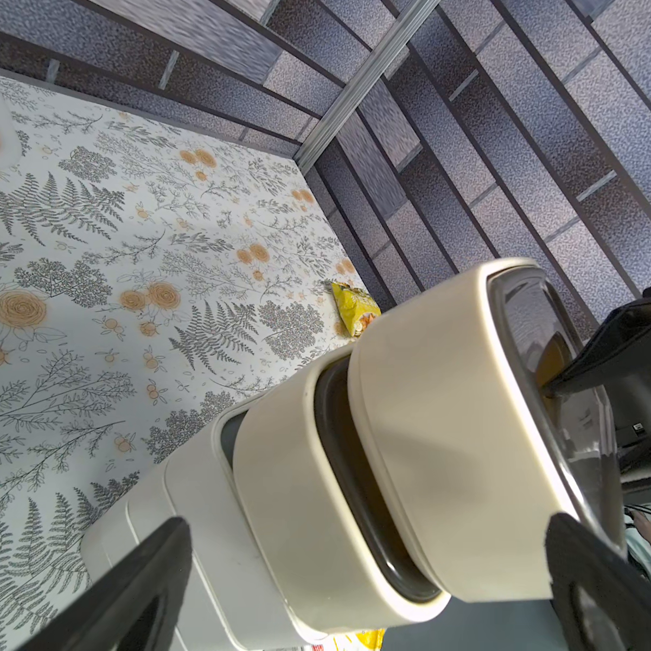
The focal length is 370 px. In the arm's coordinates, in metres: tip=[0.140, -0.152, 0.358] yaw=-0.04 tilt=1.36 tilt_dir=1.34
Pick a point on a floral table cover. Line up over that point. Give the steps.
Floral table cover: at (63, 315)
Where the gripper would land: below the image
Error right in the image ≈ -0.133 m
Error up in the image ≈ 0.255 m
Image right, in the arm's axes = (cos(yaw), sin(yaw)) = (cos(-0.04), sin(-0.04)) = (0.999, -0.040)
Image up, in the arm's axes = (-sin(yaw), cos(yaw)) = (0.040, 0.999)
Move = error right × image right + error up × image up = -0.133 × (0.999, -0.040) + 0.255 × (0.040, 0.999) = (-0.123, 0.260) m
New position = tip + move = (0.140, -0.152) + (-0.123, 0.260) = (0.017, 0.108) m
Distance to move = √((-0.123)² + 0.260²) = 0.288 m
Lined up before the move (within 0.02 m)? 0.288 ≥ 0.02, so no
